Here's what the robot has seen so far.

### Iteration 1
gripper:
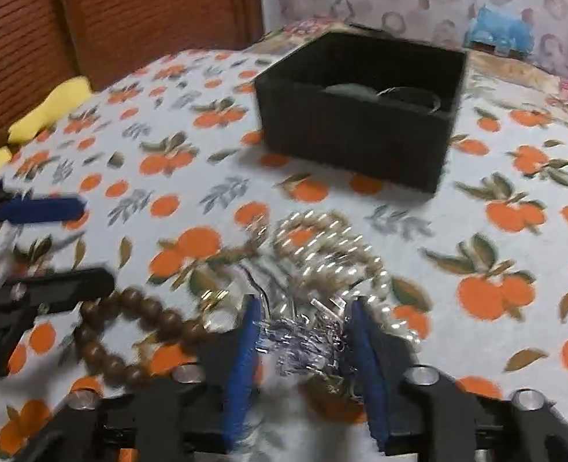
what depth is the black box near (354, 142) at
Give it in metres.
0.21 metres or so.

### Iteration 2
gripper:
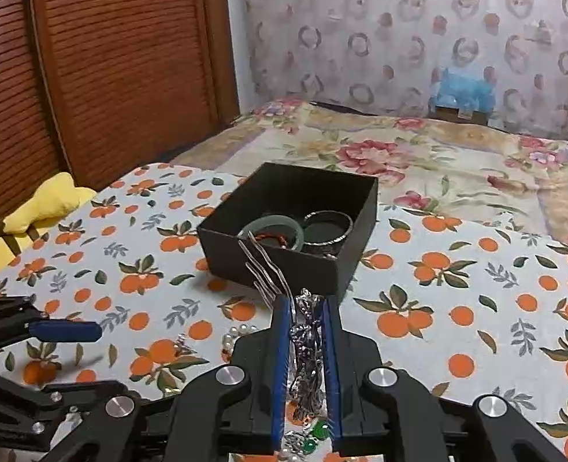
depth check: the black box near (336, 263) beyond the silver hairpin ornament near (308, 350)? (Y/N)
Y
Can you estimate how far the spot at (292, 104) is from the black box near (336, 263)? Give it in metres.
About 1.40 metres apart.
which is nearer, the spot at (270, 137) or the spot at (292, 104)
Going with the spot at (270, 137).
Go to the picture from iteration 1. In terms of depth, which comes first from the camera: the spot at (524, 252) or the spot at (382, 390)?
The spot at (382, 390), by the look of it.
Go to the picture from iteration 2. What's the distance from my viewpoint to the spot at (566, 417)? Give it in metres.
Depth: 0.17 metres.
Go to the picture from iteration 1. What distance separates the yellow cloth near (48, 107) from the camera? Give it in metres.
That's 0.55 metres.
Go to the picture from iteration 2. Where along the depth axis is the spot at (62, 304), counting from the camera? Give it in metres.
0.32 metres from the camera.
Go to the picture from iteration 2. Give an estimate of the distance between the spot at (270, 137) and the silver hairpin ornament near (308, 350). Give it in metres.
About 1.26 metres apart.
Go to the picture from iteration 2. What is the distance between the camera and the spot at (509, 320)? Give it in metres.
Close to 0.25 metres.
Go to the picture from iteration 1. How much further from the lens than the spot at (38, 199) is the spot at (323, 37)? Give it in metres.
Depth difference is 0.09 metres.
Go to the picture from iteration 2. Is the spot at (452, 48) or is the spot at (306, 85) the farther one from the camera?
The spot at (306, 85) is deeper.
